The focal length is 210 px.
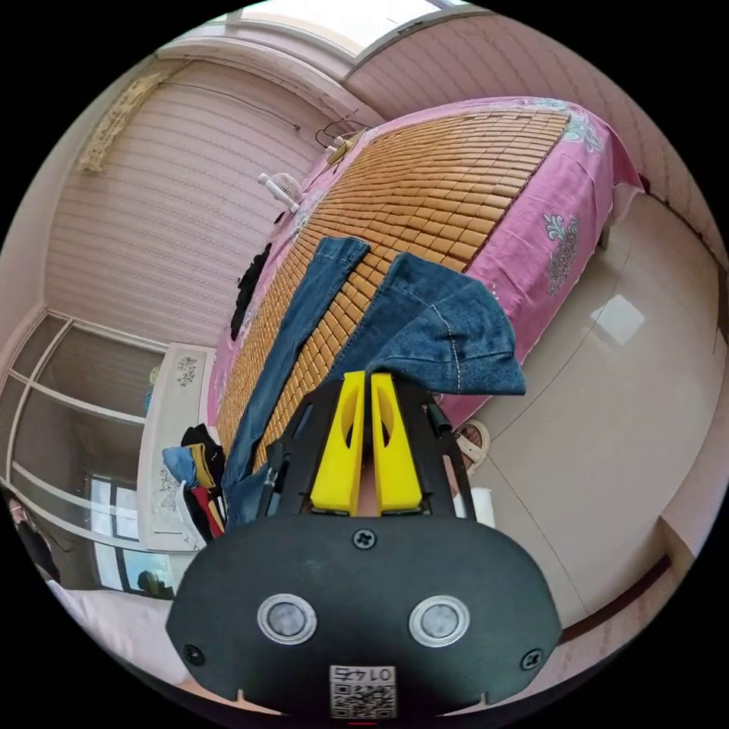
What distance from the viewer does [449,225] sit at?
0.29 m

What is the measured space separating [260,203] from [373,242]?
194.8cm

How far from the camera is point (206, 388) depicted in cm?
176.8

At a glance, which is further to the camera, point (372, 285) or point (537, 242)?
point (372, 285)

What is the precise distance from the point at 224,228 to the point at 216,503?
2.24 meters

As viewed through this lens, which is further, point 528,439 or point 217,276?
point 217,276

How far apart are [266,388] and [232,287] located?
1.95 metres

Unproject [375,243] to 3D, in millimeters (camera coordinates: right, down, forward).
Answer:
(24, -281, 422)

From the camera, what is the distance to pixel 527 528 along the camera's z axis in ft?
1.51

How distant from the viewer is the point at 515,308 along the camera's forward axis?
24.6cm

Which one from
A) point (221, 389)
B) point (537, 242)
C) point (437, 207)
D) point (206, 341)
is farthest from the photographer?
point (206, 341)

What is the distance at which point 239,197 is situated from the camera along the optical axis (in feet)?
4.44

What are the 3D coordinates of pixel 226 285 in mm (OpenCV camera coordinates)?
(-1466, -901, 1867)

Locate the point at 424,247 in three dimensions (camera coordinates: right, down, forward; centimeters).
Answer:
(10.3, -21.1, 32.0)

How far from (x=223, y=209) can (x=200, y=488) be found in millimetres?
2243

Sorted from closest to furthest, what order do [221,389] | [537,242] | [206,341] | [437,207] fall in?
[537,242]
[437,207]
[221,389]
[206,341]

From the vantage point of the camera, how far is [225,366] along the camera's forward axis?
1.46m

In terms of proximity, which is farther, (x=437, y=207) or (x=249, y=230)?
(x=249, y=230)

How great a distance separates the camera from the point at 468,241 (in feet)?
0.85

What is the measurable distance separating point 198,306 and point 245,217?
106.6 centimetres

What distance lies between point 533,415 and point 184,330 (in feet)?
9.94

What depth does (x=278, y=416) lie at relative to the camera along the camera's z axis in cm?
53.5

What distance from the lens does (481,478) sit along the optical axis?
2.089 feet
